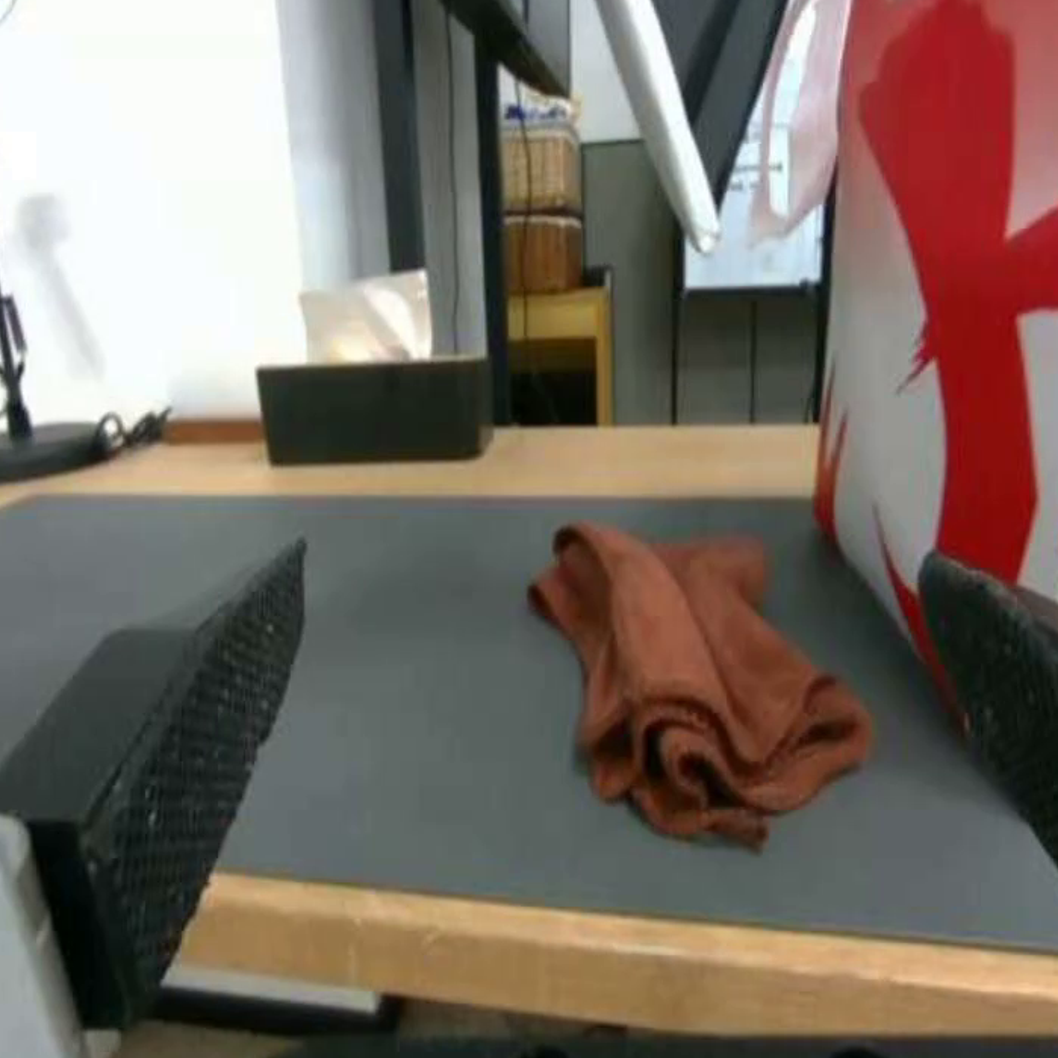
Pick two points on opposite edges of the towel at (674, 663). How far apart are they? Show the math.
Actual size ~ 16.5 cm
Edge pixels: (584, 523), (773, 817)
Size in pixels = sqrt((773 - 584)**2 + (817 - 523)**2) = 350 px
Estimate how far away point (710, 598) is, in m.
0.333
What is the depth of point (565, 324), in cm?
231.9
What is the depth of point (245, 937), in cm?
25.9
